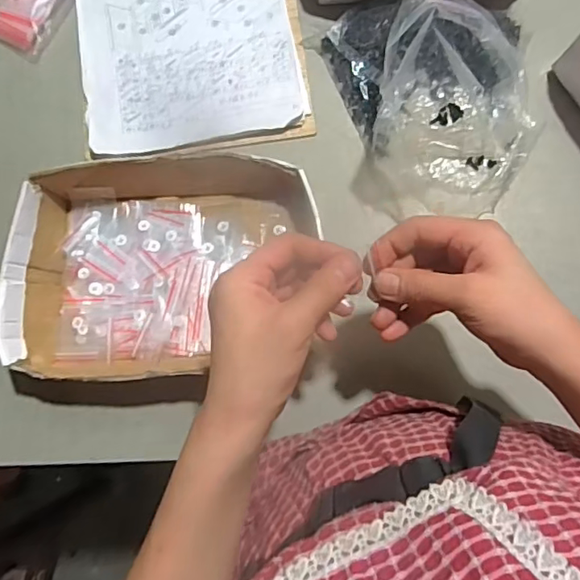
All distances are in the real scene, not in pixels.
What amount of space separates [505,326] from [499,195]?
0.237m

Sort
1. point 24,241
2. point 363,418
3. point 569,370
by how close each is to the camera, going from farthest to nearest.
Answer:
point 24,241, point 363,418, point 569,370

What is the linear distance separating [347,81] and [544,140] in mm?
207

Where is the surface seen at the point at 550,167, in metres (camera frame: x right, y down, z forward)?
(0.262, -0.125, 0.497)

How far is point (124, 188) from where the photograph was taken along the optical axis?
51.0 centimetres

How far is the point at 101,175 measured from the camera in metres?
0.494

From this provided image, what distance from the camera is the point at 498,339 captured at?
0.311 metres

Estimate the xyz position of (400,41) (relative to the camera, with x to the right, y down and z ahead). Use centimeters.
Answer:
(9.7, -22.0, 43.7)

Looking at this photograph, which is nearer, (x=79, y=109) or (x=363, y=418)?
(x=363, y=418)

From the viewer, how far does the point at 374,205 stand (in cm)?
51.1

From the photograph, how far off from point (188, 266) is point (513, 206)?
0.317 m

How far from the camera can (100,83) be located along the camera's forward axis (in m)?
0.544

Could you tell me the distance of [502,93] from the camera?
0.489 metres

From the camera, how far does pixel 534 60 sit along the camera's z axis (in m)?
0.514

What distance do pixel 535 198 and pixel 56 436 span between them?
0.490 meters

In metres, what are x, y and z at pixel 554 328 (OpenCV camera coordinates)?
(0.158, 0.021, 0.308)

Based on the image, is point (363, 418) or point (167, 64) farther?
point (167, 64)

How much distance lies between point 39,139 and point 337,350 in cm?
36.5

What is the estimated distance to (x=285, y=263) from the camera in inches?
13.89

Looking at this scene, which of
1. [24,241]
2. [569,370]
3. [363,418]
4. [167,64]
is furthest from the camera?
[167,64]

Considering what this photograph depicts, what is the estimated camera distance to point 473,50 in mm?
425

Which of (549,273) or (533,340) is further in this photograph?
(549,273)

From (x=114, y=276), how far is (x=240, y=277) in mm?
213
